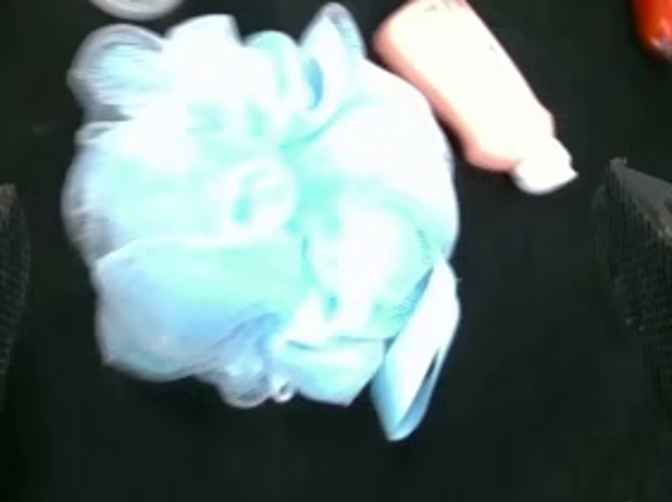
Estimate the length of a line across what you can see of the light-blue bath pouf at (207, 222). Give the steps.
Physical size ≈ 13.1 cm
Edges: (65, 222), (458, 222)
Apparent size = 458 - 65 = 393 px
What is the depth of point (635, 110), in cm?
44.2
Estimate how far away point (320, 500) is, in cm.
29.6
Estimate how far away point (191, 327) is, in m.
0.23
